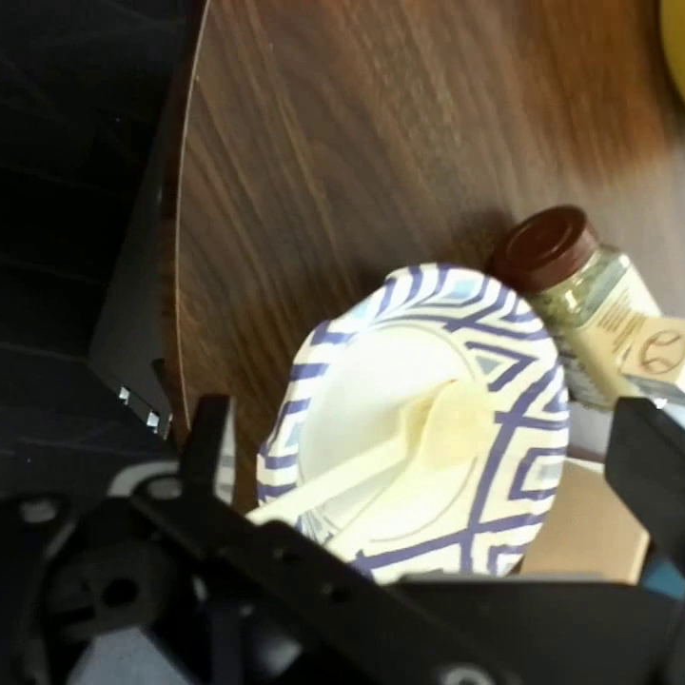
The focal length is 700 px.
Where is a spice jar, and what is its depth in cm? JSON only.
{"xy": [592, 308], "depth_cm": 30.6}
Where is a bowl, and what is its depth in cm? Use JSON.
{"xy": [524, 408], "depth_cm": 28.1}
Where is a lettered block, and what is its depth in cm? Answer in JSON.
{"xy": [683, 361], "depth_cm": 29.4}
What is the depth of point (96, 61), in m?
1.152
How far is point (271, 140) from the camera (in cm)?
27.1
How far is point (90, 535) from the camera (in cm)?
11.1
